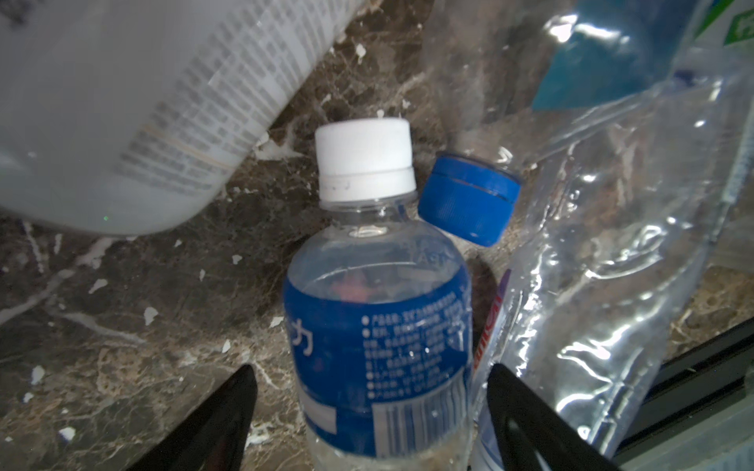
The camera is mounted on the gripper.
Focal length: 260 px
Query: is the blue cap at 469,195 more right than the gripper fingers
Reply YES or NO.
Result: YES
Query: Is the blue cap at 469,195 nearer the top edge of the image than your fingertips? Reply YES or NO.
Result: YES.
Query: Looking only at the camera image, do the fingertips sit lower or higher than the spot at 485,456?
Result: In the camera image, the fingertips appear higher than the spot at 485,456.
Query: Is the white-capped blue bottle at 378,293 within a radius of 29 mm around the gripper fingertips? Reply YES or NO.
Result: NO
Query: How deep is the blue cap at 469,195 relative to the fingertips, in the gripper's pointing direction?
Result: 0.6 in along the approach axis.
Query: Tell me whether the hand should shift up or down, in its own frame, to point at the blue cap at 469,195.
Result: Shift up.
